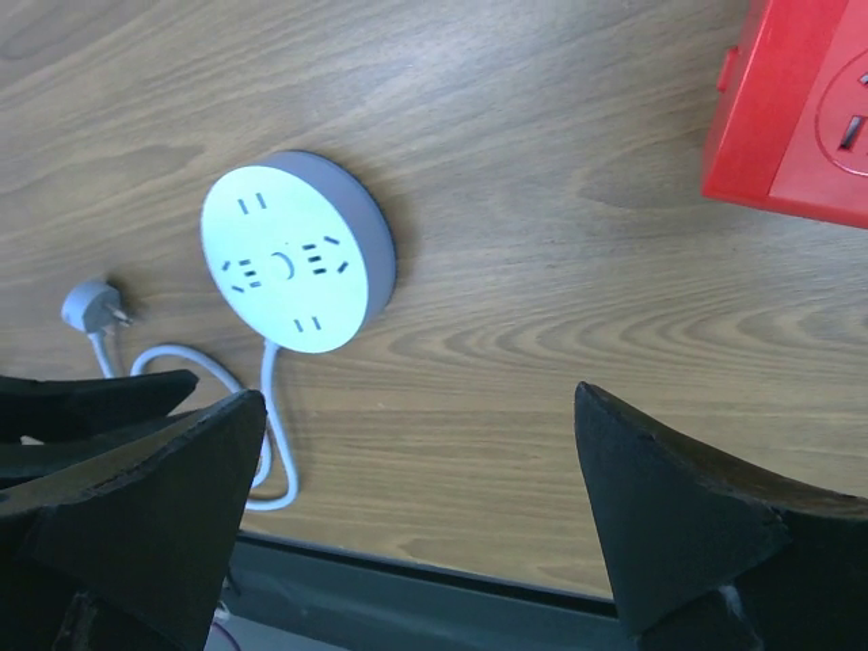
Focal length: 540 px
**Question:** If a reach ended at the red block located at 788,139 instead of the round white socket, which way must the arm go to fix it, right or left?
**Answer:** left

**Question:** Judging sizes from this photo as if everything were the same distance away, would you overestimate or underestimate the size of the red block located at 788,139 relative to the round white socket?
**Answer:** overestimate

**Question:** From the camera's view, can you rule out the red block located at 788,139 being to the left of the round white socket?
**Answer:** yes

**Question:** If the camera may only move in a straight line, which of the round white socket or the red block located at 788,139 is the shorter trip to bump?
**Answer:** the red block

